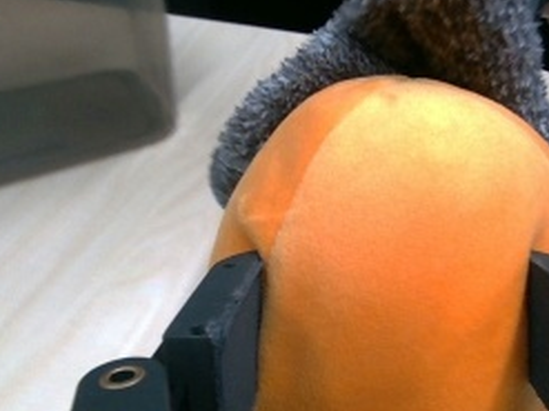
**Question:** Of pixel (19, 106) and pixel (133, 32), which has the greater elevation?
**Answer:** pixel (133, 32)

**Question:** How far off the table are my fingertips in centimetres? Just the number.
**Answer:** 10.3

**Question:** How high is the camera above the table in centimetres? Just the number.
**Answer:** 19.0

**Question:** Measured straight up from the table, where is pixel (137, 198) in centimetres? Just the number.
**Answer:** 0.0

